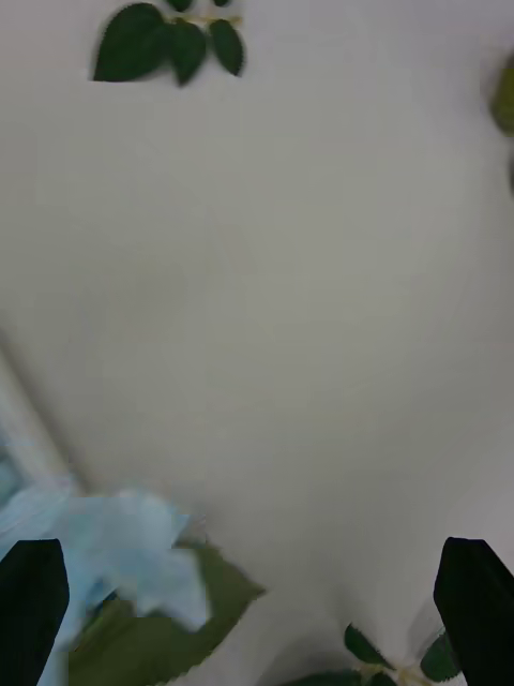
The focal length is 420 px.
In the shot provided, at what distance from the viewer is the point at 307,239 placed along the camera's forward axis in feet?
1.13

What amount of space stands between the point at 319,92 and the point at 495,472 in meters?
0.37

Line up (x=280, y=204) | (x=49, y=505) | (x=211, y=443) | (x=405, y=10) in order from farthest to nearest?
1. (x=405, y=10)
2. (x=280, y=204)
3. (x=211, y=443)
4. (x=49, y=505)

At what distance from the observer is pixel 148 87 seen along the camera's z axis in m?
0.32

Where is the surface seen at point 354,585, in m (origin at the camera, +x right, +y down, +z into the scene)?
(0.073, 0.177, 0.304)

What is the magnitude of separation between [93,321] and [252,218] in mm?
144

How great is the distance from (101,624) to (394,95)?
48.6 centimetres

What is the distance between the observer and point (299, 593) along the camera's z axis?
290mm

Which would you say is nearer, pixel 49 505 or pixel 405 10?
pixel 49 505

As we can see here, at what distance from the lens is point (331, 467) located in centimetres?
31.4

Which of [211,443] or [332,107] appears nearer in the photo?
[211,443]

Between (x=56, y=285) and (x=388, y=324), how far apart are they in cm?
25.6

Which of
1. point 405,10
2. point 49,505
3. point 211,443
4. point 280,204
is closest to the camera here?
point 49,505

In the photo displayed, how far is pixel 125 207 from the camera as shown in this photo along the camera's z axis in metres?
0.30

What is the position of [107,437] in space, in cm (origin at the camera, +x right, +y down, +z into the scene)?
(-9.4, 6.1, 26.9)

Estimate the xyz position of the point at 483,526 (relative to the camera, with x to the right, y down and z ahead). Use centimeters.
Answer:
(19.2, 15.4, 34.8)

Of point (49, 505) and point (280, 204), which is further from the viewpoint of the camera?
point (280, 204)

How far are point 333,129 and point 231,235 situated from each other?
5.86 inches

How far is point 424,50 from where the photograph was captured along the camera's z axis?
1.410ft

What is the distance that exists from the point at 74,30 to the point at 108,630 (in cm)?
40.5

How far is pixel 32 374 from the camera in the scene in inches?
10.29

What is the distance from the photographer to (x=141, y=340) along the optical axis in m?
0.29

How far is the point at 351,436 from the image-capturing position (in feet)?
1.06
